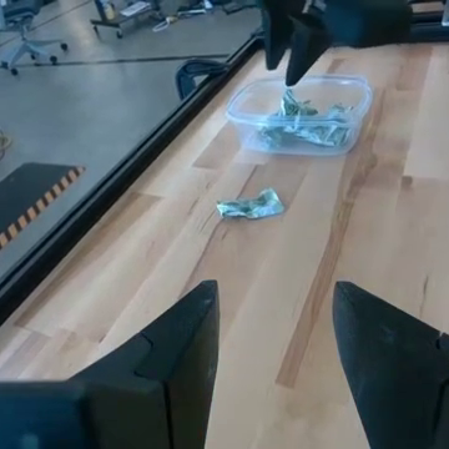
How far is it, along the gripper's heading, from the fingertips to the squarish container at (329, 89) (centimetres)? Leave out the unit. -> 39.0
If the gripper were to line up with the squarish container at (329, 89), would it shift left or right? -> right
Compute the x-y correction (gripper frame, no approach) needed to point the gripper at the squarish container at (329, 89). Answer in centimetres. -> right 9.0, then up 4.7
